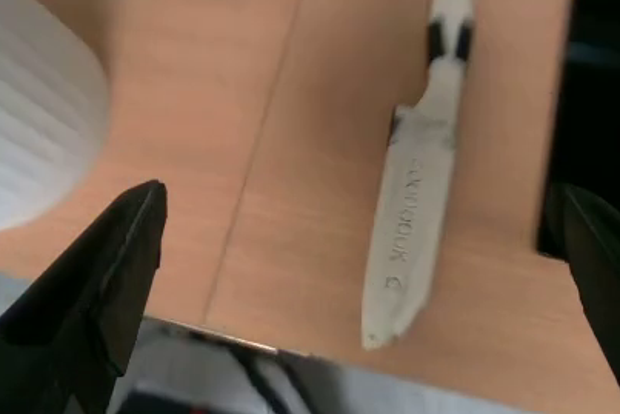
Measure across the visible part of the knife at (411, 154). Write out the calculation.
Actual span ≈ 4.1 cm
Opposite edges: (388, 150), (453, 162)
Apparent span = √((453 - 388)² + (162 - 150)²) = 66 px
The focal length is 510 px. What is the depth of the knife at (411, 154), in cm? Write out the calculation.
Distance from the camera = focal length × actual span / apparent span = 510 × 4.1 / 66 = 31.7 cm
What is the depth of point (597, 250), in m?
0.104
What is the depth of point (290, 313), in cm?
30.4
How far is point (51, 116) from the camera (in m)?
0.322
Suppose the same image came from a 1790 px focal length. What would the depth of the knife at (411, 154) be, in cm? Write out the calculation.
Distance from the camera = focal length × actual span / apparent span = 1790 × 4.1 / 66 = 111.2 cm
